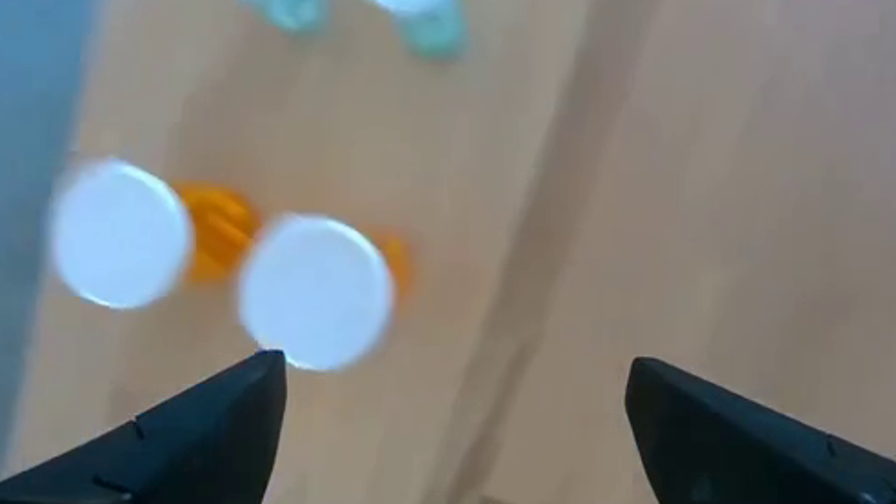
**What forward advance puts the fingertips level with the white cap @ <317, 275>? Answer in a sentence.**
Only counting the approach direction, the white cap @ <317, 275> is forward of the fingertip plane by 69 mm.

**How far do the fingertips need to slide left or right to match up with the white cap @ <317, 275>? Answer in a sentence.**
Laterally, the white cap @ <317, 275> lies away from the gripper tips by 37 mm left.

